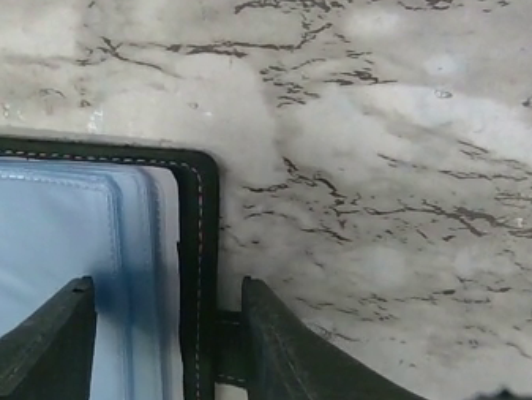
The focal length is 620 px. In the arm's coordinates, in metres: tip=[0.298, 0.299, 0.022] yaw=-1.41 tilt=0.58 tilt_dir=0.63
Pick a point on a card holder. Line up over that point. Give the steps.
Card holder: at (152, 230)
Spot straight below the gripper: (166, 296)
Gap right in the image: about -0.004 m
Gap up in the image: about 0.016 m
Image right, in the arm's axes = (cos(yaw), sin(yaw)) = (cos(-1.41), sin(-1.41)) = (0.160, -0.987)
Image up, in the arm's axes = (-sin(yaw), cos(yaw)) = (0.987, 0.160)
Move = gap right * image right + gap up * image up = -0.004 * (0.160, -0.987) + 0.016 * (0.987, 0.160) = (0.015, 0.007) m
Target = tip + move = (0.298, 0.299) + (0.015, 0.007) = (0.313, 0.306) m
Distance to move = sqrt(0.015^2 + 0.007^2) = 0.017 m
Lined up before the move (within 0.02 m)? 0.017 < 0.02, so yes
